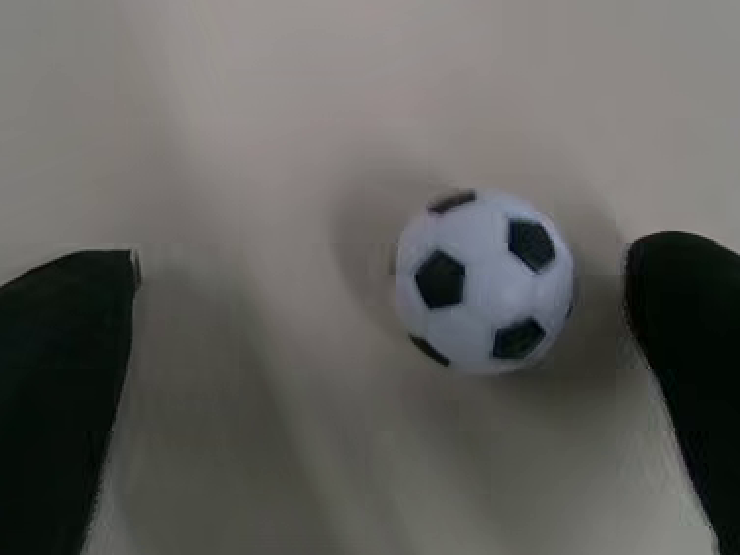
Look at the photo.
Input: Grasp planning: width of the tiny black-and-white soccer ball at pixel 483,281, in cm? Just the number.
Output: 2.1
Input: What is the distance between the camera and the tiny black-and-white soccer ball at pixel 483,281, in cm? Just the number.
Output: 8.8
